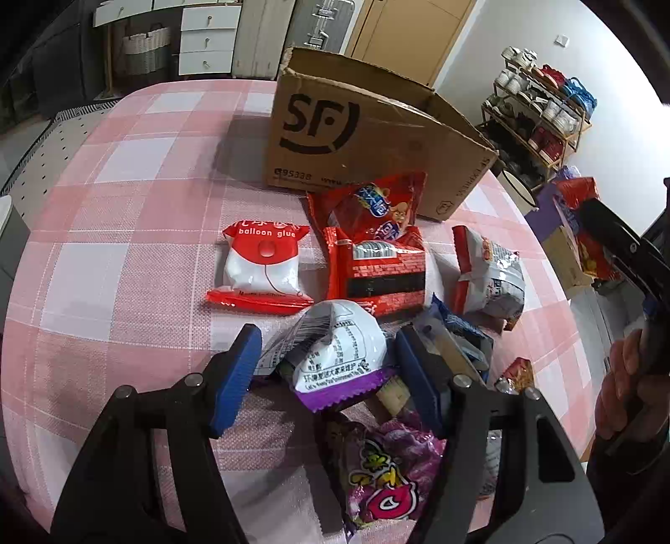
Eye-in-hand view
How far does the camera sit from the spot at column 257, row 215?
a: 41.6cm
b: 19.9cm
b

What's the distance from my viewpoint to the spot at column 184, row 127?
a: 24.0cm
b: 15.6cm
a

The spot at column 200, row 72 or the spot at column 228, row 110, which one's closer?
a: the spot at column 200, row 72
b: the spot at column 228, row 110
b

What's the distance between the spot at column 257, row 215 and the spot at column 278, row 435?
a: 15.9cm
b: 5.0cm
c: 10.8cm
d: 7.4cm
a

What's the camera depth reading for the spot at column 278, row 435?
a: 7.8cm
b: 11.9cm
b

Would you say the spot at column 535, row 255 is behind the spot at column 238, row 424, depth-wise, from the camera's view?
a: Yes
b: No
a

